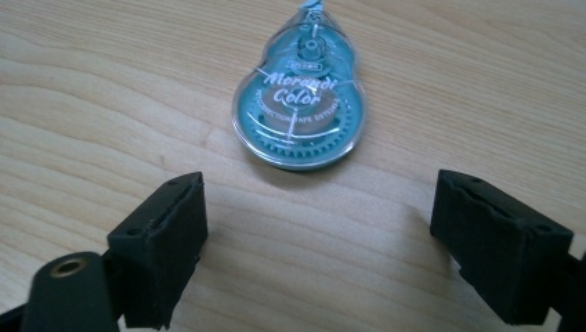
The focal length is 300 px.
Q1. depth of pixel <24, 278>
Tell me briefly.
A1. The camera is 9.6cm from pixel <24, 278>.

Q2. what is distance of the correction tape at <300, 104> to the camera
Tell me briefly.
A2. Depth: 10.8cm.

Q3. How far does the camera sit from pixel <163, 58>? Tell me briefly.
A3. Somewhere near 14.4cm.

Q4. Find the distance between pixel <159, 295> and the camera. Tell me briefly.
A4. 6.0cm or so.

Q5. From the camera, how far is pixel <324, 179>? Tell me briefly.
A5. Looks like 11.2cm.

